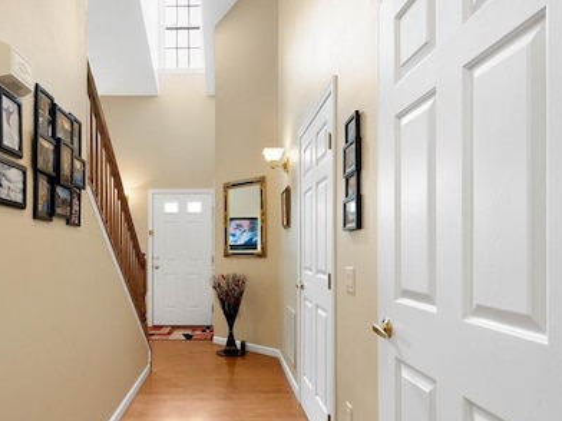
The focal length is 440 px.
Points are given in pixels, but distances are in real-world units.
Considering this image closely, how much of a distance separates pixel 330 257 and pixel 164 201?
4454 mm

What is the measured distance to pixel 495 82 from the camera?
0.98 meters

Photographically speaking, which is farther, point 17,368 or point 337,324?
point 337,324

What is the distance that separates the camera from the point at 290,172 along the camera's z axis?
4054 millimetres

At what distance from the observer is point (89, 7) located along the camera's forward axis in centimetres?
486

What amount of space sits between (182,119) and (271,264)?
2.94m

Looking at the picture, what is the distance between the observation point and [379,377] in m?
1.60

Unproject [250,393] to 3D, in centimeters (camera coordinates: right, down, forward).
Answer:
(-25, 147, 344)

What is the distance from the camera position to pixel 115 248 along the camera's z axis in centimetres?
295

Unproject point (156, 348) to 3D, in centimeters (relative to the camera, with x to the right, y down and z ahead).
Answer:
(-144, 160, 485)

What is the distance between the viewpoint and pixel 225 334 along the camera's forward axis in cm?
522

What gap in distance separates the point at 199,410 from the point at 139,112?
4793 mm

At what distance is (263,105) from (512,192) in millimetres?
4248

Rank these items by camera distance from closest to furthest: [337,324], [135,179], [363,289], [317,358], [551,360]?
[551,360] < [363,289] < [337,324] < [317,358] < [135,179]

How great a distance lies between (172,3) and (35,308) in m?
6.54

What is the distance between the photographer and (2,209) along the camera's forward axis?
1.39m

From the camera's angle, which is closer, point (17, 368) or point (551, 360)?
point (551, 360)

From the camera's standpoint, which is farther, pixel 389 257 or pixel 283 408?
pixel 283 408

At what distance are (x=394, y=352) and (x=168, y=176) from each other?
547 centimetres

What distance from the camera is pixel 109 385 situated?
8.37 feet

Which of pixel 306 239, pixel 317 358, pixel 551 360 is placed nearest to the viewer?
pixel 551 360

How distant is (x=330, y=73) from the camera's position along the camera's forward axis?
2535 millimetres

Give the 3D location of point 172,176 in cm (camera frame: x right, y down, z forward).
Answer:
(-163, -50, 643)
